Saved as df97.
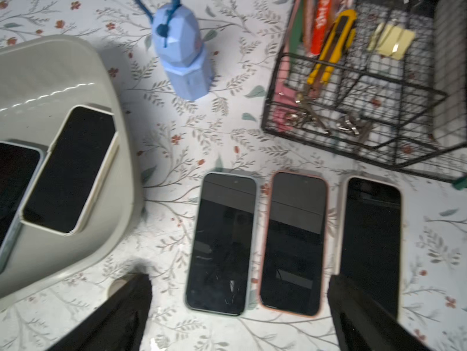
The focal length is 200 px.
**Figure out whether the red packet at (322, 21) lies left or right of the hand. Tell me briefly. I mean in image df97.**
Right, I think.

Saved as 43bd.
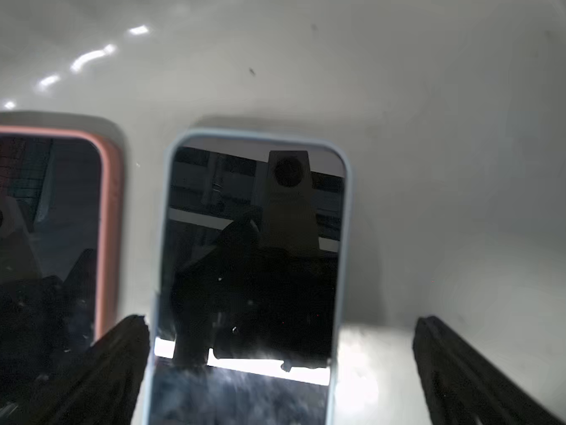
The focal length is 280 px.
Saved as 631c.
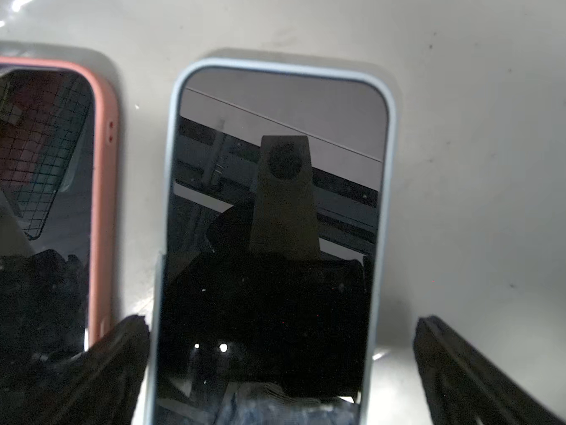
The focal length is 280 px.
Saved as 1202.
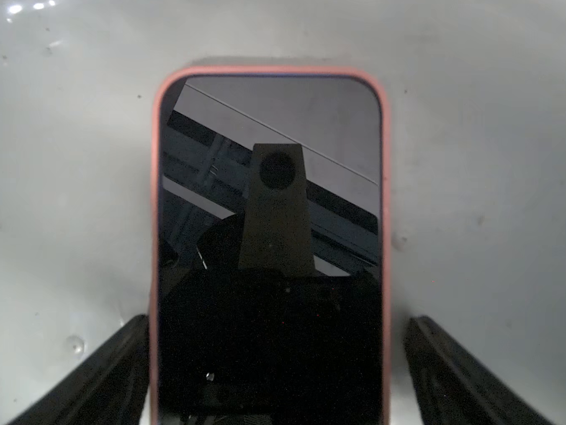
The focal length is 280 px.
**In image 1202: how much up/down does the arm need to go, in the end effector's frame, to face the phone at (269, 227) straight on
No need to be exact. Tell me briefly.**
You need 3 cm up.

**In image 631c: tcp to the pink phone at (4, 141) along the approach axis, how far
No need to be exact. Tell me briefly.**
About 3 cm along the axis.

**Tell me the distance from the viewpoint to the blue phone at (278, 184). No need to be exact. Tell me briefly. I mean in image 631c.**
The camera is 10 cm from the blue phone at (278, 184).

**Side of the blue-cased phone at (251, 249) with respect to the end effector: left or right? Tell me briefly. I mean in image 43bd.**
It's left for the blue-cased phone at (251, 249).

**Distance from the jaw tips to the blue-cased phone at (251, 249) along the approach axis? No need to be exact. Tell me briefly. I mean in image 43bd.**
3 cm or so.

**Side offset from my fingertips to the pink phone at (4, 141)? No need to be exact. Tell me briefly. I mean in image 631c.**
My estimate is 10 cm left.

